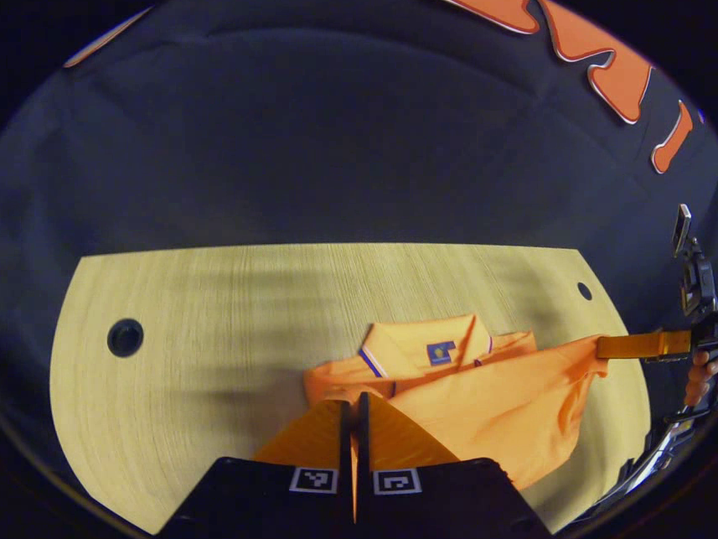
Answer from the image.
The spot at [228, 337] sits 285 millimetres from the camera.
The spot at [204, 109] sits 175 millimetres from the camera.
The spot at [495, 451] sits 196 millimetres from the camera.
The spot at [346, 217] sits 352 millimetres from the camera.
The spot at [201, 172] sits 238 millimetres from the camera.
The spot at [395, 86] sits 193 millimetres from the camera.
